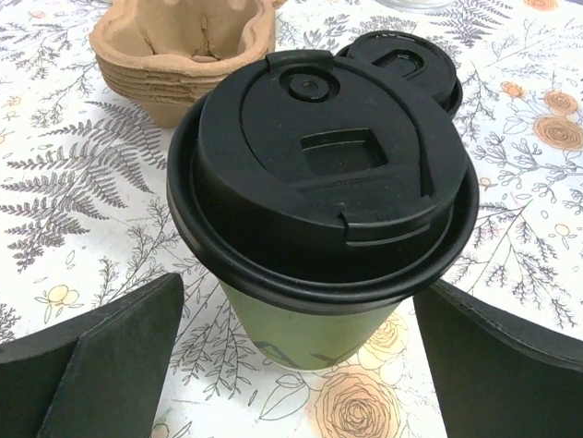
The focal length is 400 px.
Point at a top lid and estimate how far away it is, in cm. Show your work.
Pixel: (402, 53)
Opposite edges: (364, 35), (456, 85)
Apparent size = √((456 - 364)² + (85 - 35)²) = 105 px
True size ≈ 7.0 cm
Distance from the camera = focal length × true size / apparent size = 400 × 7.0 / 105 = 26.7 cm
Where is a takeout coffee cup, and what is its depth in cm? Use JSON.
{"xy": [324, 179], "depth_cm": 9.4}
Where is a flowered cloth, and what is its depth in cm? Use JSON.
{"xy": [43, 235], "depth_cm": 22.9}
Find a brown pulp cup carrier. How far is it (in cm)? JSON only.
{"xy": [141, 41], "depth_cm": 25.7}
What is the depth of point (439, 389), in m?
0.122
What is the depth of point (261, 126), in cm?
10.4
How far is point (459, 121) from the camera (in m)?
0.303
